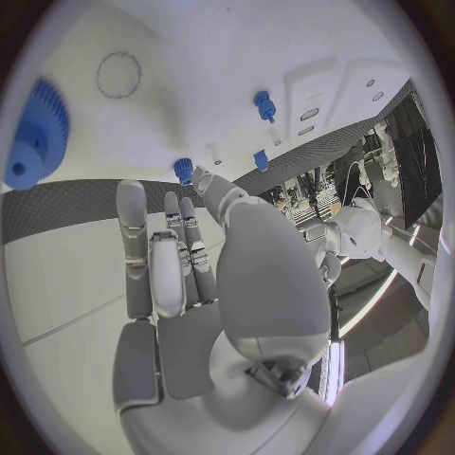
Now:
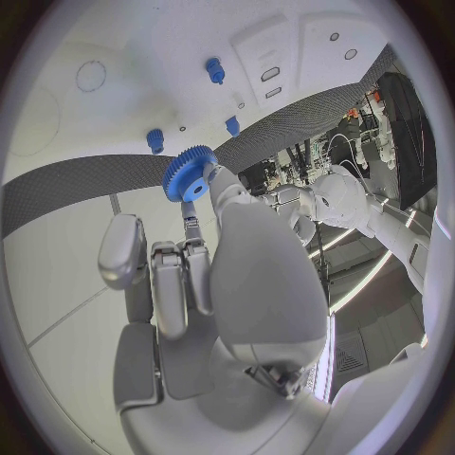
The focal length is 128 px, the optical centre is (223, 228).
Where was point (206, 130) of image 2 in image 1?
[234, 162]
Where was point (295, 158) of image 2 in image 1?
[305, 185]
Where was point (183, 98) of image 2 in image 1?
[223, 129]
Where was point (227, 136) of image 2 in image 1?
[252, 168]
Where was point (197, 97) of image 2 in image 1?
[237, 130]
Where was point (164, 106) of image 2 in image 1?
[201, 136]
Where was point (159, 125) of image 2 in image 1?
[190, 155]
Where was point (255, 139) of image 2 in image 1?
[274, 169]
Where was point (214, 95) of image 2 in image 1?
[253, 129]
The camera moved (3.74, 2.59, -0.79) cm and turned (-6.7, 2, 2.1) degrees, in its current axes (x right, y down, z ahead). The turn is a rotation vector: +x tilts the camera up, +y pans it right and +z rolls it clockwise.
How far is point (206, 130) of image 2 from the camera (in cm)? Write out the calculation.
Same point in image 1: (234, 162)
Lens distortion: too large to triangulate
Depth by eye ≈ 19.5 cm
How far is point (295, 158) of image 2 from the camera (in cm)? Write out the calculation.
Same point in image 1: (305, 185)
Lens distortion: too large to triangulate
Depth by eye ≈ 65.1 cm
